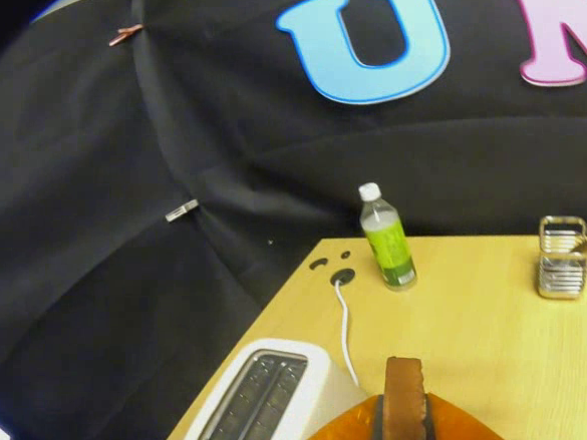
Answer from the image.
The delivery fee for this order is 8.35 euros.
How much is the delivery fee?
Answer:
The delivery fee is 8.35 euros.
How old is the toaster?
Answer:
Can't tell from the photo
Given the green bottle at (387, 241) and the white toaster at (258, 411), return the one closer to the camera.
Answer:
The white toaster
Between the spot at pixel (127, 243) and the spot at pixel (355, 57), which is at greater depth?
Answer:
The spot at pixel (127, 243)
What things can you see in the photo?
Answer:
There is a white toaster, a bottle with a green label, a metal wire rack, a white cable, a light wooden table, a black cloth with clips, large blue and pink letters, and a brown piece by the orange gripper.
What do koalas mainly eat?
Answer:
Eucalyptus leaves
Say the depth of the wooden table at (519, 356). (Unit: cm)
Answer:
About 31 centimeters
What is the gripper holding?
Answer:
A brown piece that looks like bread
